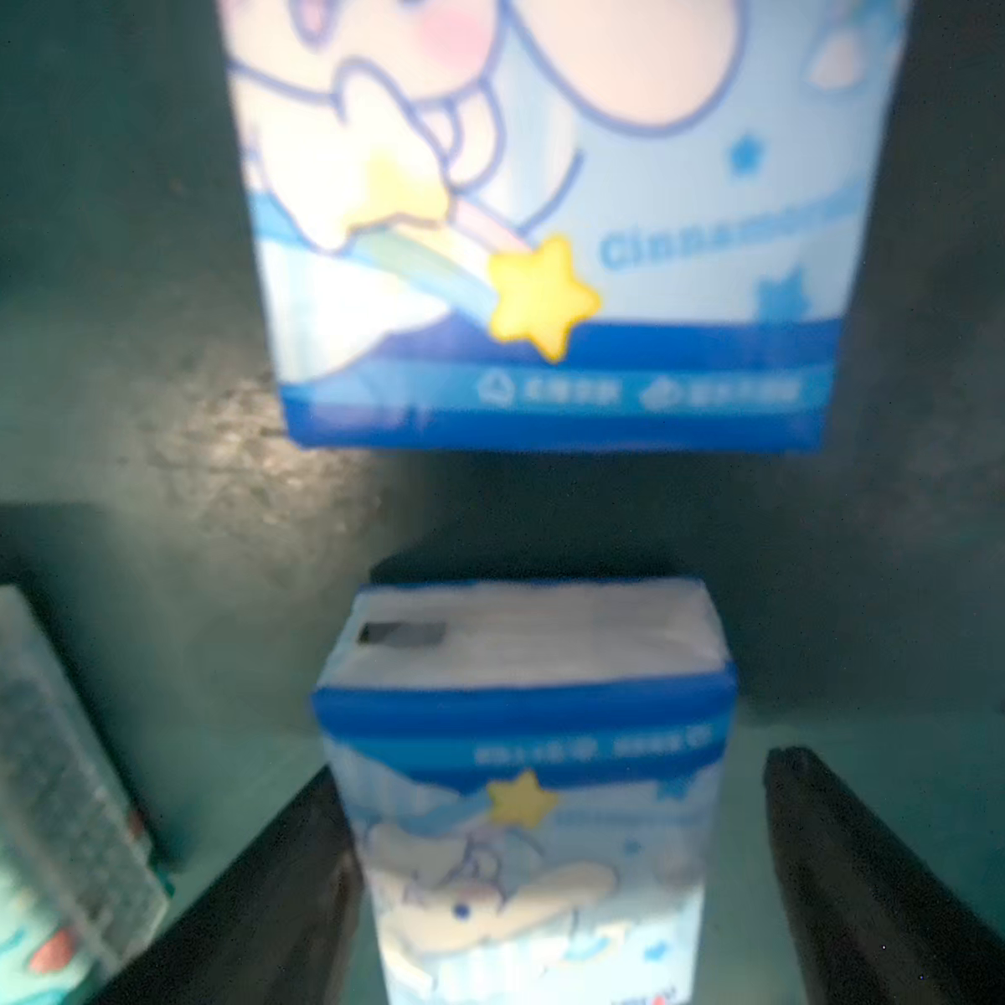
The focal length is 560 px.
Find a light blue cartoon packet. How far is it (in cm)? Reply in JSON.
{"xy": [521, 709], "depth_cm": 6.5}
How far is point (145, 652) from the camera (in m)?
0.091
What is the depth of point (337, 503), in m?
0.082
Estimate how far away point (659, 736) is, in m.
0.067
